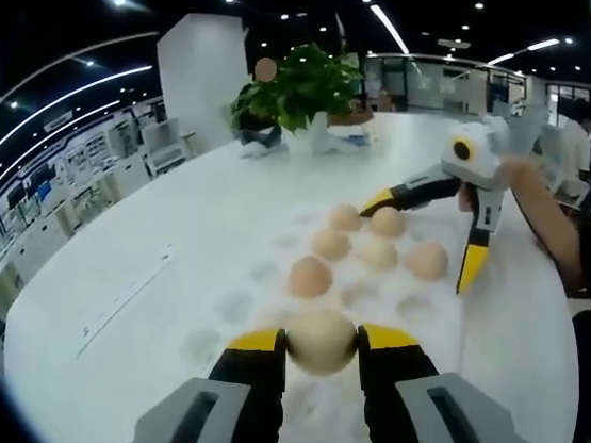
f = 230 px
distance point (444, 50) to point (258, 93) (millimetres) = 5839
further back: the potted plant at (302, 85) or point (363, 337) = potted plant at (302, 85)
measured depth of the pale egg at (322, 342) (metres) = 0.092
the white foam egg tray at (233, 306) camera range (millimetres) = 200
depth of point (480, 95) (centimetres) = 337.7
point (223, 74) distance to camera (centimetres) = 276.2
